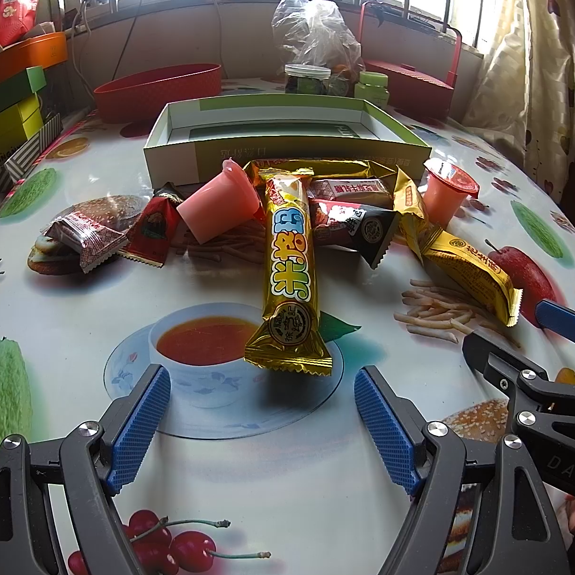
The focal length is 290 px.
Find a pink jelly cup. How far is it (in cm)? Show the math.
Position in the image: (226, 201)
Endpoints: (186, 223), (249, 181)
Size in pixels = √((249 - 186)² + (223 - 181)²) = 76 px
Physical size ≈ 4.2 cm
Depth = focal length × physical size / size in pixels = 290 × 4.2 / 76 = 16.0 cm
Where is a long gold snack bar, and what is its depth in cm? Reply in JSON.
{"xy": [287, 342], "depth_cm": 11.9}
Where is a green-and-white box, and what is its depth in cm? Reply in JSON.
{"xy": [303, 128], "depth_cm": 29.0}
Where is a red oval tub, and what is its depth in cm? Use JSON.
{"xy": [139, 96], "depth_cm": 30.2}
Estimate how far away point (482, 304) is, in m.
0.145
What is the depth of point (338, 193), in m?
0.178
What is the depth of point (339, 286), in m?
0.154
